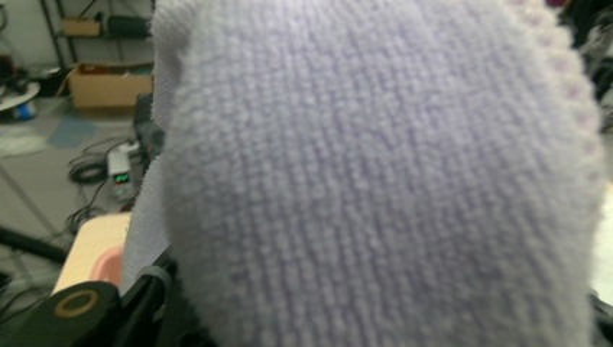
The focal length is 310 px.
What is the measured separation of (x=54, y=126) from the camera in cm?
221.6

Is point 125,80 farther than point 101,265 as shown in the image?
Yes

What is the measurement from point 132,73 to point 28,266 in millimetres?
1646

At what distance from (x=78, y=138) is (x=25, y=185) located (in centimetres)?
57.0

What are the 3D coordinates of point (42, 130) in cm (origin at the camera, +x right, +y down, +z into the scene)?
(-182.3, -29.5, 214.6)

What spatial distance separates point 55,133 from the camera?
212.3 cm

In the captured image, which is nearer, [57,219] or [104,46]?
[57,219]

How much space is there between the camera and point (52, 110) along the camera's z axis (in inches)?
95.55

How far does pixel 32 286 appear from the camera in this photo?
3.578 ft

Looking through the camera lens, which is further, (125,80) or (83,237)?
(125,80)

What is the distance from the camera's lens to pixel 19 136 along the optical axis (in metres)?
2.043

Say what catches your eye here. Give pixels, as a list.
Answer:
- towel [376, 174]

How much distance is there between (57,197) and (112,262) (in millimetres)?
1714

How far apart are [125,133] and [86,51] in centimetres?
70.6

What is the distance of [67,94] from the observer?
2.422 metres

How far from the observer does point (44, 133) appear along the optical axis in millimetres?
2109

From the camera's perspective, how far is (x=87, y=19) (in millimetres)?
2164

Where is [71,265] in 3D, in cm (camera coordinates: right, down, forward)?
(-27.3, 10.6, 36.1)
